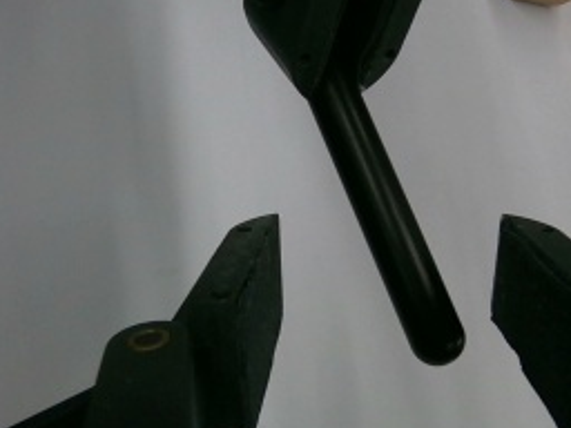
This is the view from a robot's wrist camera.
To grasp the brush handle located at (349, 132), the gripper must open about 1.1 cm.
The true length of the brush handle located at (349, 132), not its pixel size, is 6.7 cm.
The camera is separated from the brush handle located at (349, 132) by 10.8 cm.
